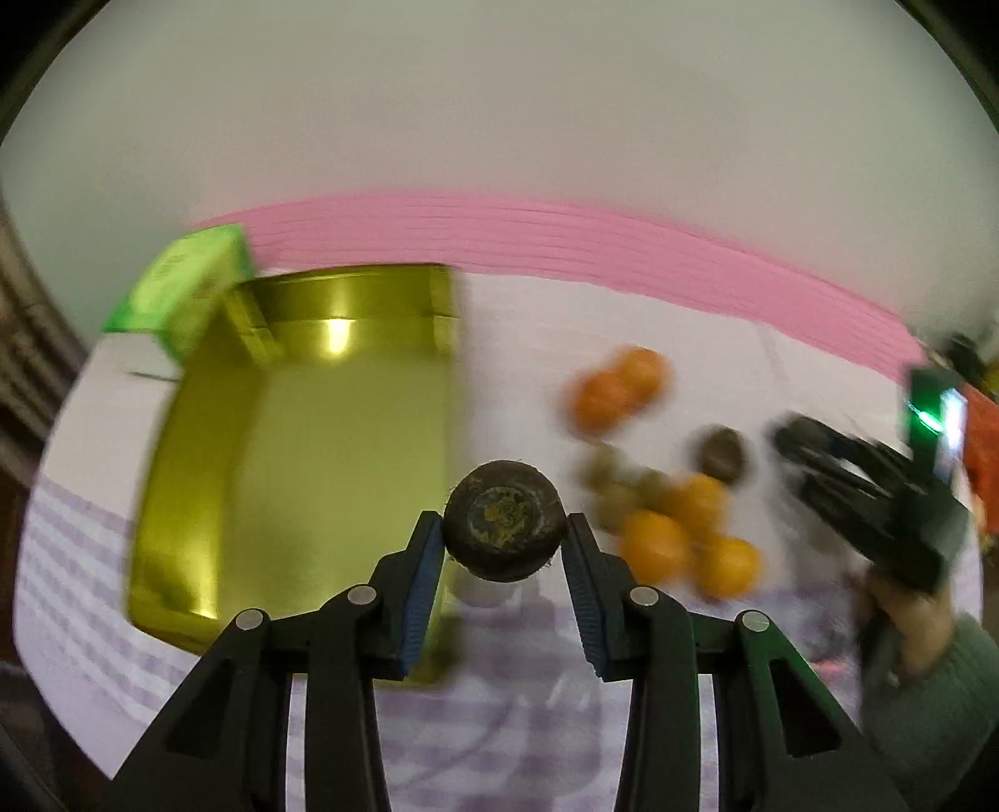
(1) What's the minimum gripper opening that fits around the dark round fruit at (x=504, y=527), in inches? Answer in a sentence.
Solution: Edge to edge, the dark round fruit at (x=504, y=527) spans 1.5 inches.
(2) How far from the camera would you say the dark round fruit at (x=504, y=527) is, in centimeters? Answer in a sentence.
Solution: The range from the camera to the dark round fruit at (x=504, y=527) is 11.0 centimeters.
